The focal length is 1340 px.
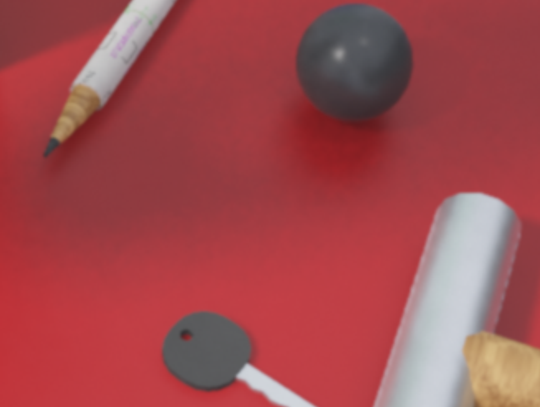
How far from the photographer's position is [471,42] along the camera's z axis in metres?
0.499

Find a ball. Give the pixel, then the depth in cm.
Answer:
(354, 62), 43.8 cm

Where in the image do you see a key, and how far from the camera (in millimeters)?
[227, 363], 399 millimeters

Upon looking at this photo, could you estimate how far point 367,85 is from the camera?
0.441 m

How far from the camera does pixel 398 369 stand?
38.2 cm

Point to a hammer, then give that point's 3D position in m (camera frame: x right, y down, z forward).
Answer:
[502, 391], at (0.065, 0.053, 0.381)

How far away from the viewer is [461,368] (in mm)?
381

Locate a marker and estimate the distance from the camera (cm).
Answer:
[142, 17], 47.3 cm

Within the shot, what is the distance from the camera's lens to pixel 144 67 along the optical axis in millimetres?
475

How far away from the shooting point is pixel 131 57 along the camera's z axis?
46.6 centimetres

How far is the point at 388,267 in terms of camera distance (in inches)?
16.97

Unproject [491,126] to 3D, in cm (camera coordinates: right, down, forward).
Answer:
(7.7, -2.7, 47.4)

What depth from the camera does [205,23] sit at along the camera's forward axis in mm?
492
